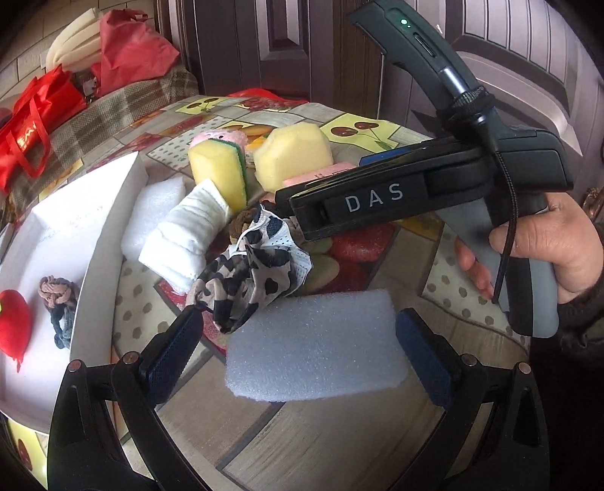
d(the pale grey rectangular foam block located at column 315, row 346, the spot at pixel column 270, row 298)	0.03m
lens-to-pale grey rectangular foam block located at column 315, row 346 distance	0.11m
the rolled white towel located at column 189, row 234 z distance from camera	0.14m
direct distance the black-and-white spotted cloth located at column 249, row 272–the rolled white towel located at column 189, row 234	0.06m
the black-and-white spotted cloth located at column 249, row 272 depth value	0.11m
